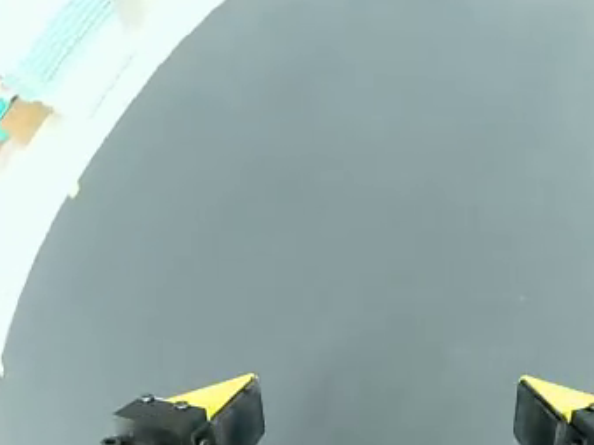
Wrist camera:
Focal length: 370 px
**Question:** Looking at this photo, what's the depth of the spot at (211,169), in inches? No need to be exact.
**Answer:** Roughly 14 inches.

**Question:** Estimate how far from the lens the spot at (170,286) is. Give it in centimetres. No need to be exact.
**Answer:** 32 centimetres from the camera.

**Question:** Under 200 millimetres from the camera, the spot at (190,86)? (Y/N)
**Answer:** N

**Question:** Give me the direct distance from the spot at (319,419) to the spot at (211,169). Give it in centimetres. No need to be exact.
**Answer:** Just about 24 centimetres.

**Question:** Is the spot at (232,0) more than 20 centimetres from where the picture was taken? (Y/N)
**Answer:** Y

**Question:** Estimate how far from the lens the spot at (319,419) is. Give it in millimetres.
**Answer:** 261 millimetres from the camera.

